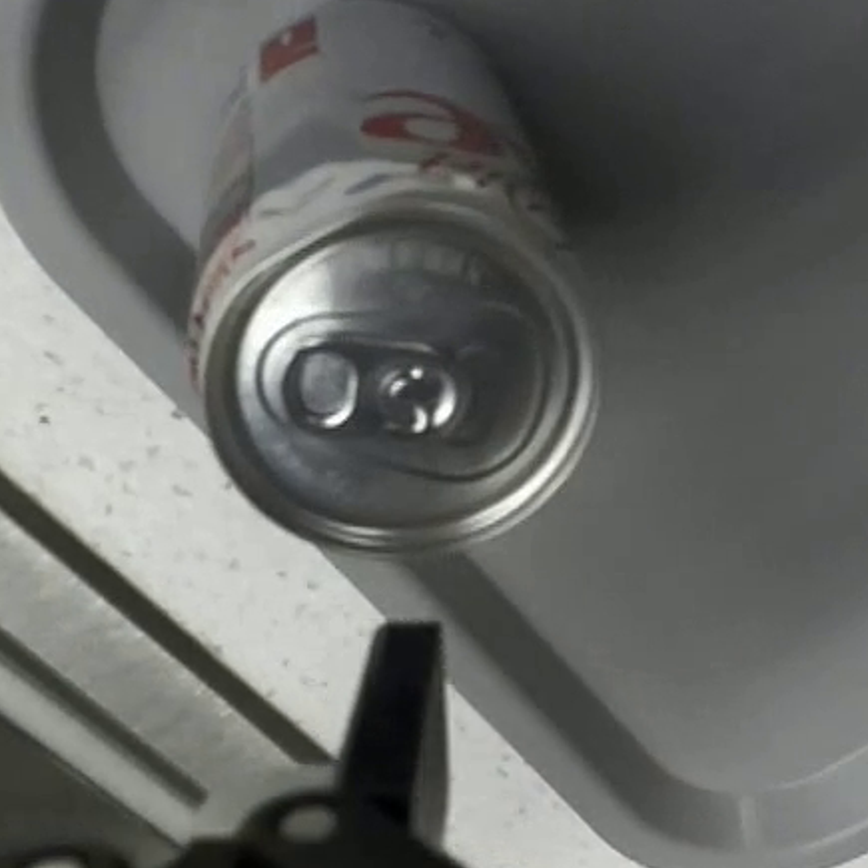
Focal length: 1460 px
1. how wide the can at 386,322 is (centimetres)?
5.0 cm.
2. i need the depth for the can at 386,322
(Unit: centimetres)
19.0 cm.
